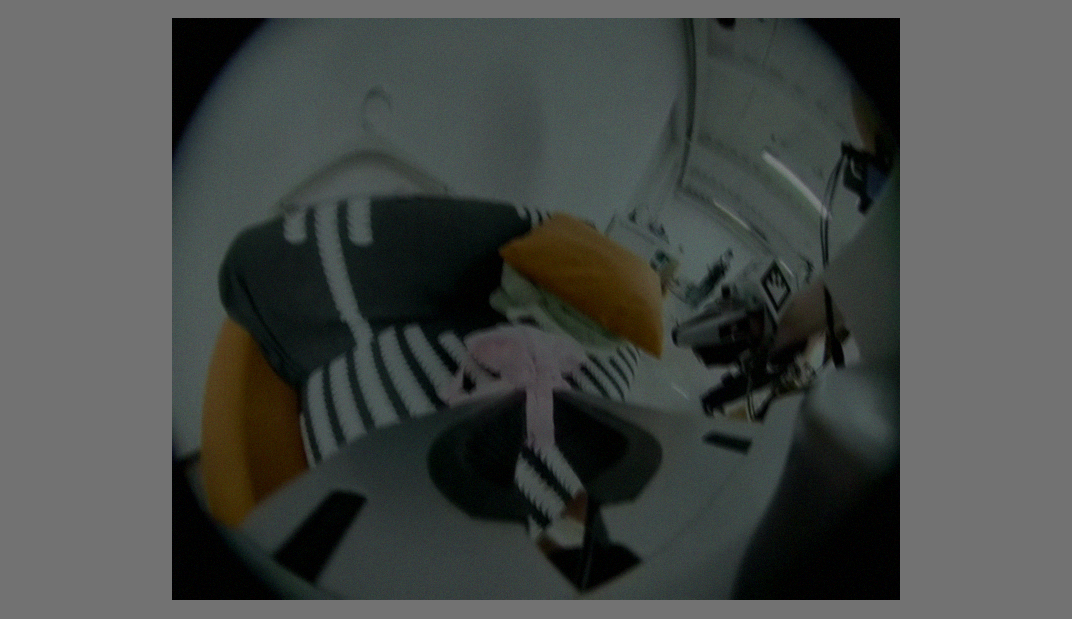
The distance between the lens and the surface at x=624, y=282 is 43.2 centimetres.
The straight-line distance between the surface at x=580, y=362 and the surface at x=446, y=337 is 33.5 centimetres.
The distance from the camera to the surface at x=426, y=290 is 39.6 centimetres.
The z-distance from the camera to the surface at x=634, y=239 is 134.1 centimetres.
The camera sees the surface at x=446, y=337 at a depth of 40.6 centimetres.
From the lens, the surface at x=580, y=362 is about 36.9 centimetres away.
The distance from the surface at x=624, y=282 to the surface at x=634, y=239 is 122.7 centimetres.
